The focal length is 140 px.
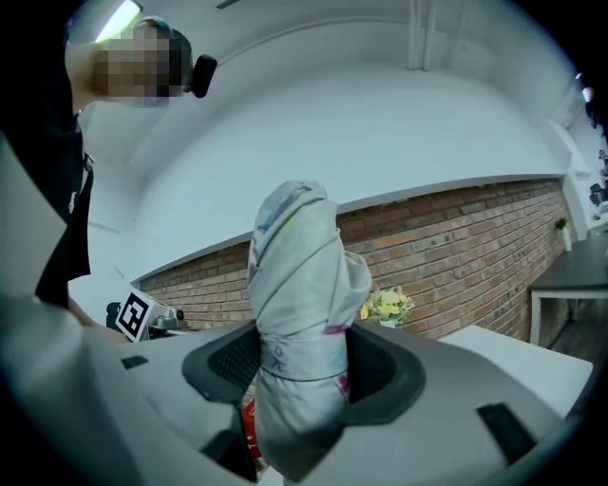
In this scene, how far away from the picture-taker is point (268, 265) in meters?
0.076

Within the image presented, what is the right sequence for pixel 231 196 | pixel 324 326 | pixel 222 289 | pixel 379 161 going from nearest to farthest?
pixel 324 326 → pixel 379 161 → pixel 231 196 → pixel 222 289

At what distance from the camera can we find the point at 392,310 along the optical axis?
0.428m

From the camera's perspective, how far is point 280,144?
701mm

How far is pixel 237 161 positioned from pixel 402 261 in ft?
3.444

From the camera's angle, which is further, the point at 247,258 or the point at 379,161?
the point at 247,258

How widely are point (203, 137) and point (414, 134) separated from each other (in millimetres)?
1616

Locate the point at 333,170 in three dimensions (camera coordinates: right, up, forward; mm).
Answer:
(130, 340, 595)

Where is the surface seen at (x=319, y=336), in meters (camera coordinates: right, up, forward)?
(0.008, -0.047, 0.066)

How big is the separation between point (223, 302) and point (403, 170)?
1169mm

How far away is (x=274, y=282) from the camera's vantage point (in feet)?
0.239

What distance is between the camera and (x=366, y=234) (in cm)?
63.6

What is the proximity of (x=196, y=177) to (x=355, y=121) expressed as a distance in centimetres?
113.3

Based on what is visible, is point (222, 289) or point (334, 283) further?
point (222, 289)

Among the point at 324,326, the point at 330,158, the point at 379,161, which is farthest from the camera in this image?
the point at 330,158

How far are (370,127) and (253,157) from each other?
2.207 feet

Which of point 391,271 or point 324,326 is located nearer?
point 324,326

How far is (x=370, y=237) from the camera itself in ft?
2.062

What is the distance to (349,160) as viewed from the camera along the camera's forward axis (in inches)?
23.00

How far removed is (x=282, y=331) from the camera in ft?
0.226

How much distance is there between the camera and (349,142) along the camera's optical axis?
604 mm

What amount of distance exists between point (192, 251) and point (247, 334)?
0.939 meters

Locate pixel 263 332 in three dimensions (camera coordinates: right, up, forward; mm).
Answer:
(-24, -51, 75)
